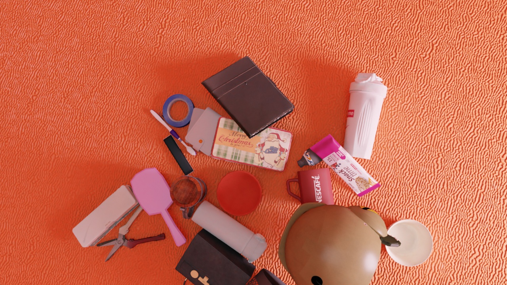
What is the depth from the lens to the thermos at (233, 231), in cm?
96.6
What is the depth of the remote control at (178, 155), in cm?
102.4
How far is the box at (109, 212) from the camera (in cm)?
100.9
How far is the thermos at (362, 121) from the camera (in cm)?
95.1
